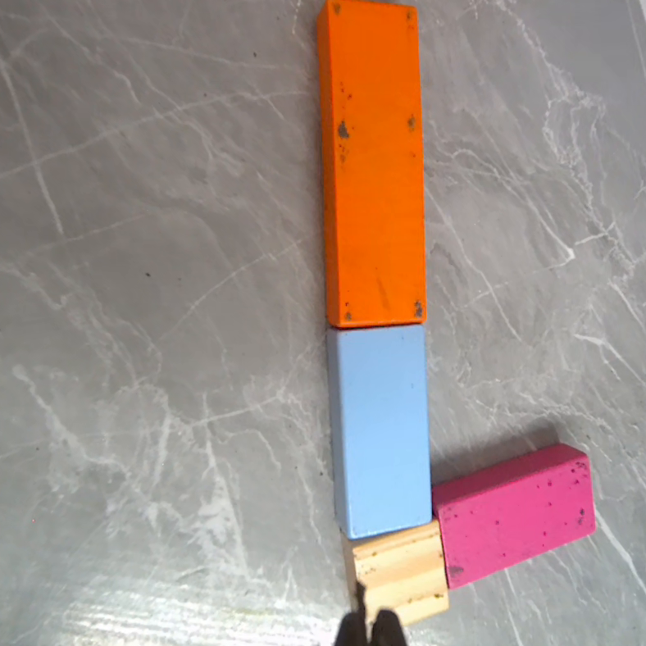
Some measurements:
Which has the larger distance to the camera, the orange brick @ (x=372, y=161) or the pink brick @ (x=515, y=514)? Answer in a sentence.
Depth comparison of the orange brick @ (x=372, y=161) and the pink brick @ (x=515, y=514): the farther is the pink brick.

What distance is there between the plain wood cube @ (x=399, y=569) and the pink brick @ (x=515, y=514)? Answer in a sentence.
Taking depth into account, the plain wood cube @ (x=399, y=569) and the pink brick @ (x=515, y=514) are 44 mm apart.

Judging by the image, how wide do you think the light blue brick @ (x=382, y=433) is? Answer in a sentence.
Side to side, the width of the light blue brick @ (x=382, y=433) is about 30 mm.

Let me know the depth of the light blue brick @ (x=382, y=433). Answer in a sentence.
The depth at the light blue brick @ (x=382, y=433) is 169 mm.

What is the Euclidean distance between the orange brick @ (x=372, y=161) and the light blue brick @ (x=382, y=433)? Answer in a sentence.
The direct distance between the orange brick @ (x=372, y=161) and the light blue brick @ (x=382, y=433) works out to 77 mm.

